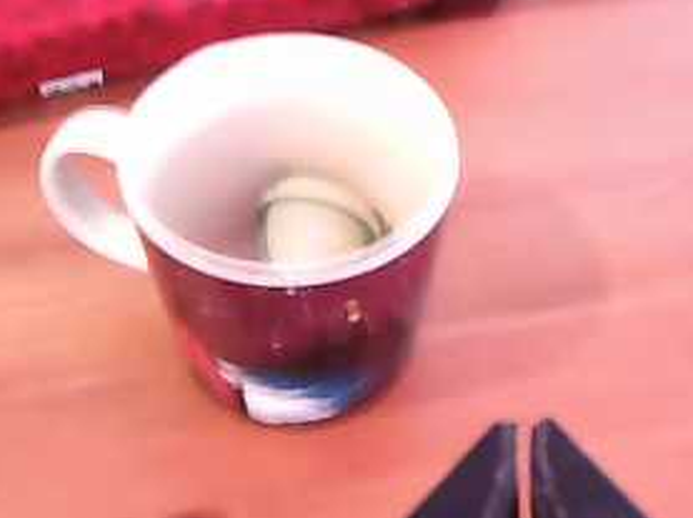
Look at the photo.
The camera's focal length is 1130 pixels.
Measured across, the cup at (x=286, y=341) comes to 3.4 inches.
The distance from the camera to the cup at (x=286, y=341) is 10.8 inches.
